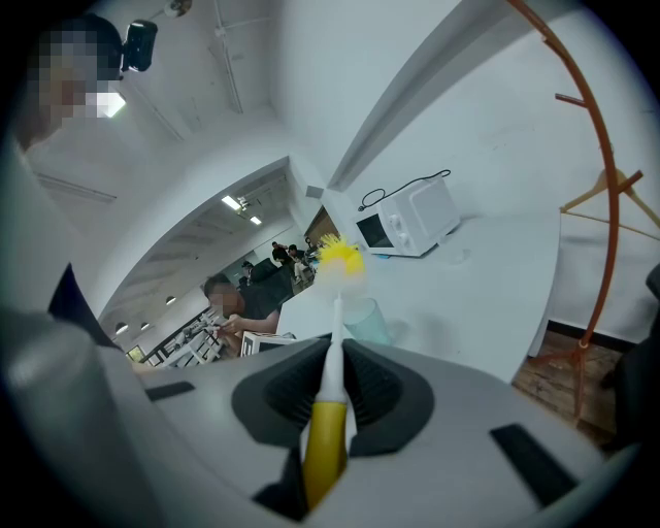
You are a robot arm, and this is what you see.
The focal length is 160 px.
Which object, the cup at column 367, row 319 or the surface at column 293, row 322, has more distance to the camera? the surface at column 293, row 322
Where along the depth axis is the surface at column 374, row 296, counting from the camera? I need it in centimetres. 49.8 cm
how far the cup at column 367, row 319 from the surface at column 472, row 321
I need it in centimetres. 19.4 cm
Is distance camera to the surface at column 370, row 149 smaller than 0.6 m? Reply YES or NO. NO
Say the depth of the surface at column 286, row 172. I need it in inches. 140.4 in
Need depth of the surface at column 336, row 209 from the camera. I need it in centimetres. 192.1 cm
